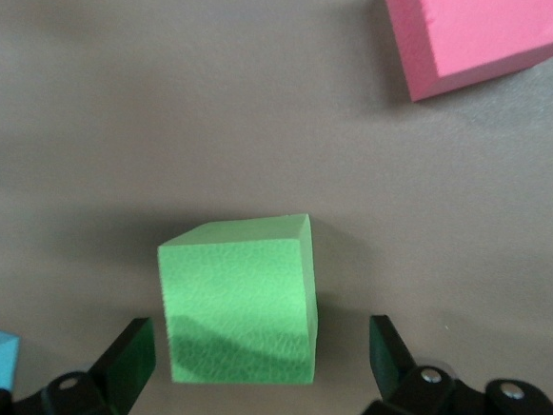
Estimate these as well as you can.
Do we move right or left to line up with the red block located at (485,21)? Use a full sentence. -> From the hand's current position, the red block located at (485,21) is to the right.
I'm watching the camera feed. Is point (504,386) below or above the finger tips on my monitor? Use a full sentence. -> In the image, point (504,386) is below the finger tips.
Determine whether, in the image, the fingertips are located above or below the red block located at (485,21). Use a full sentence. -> The fingertips appear below the red block located at (485,21) in the image.
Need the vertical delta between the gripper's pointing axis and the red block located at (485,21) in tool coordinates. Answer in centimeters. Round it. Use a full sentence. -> On the wrist cam picture, the red block located at (485,21) is away from where the fingers aim, vertically, by 12 cm up.
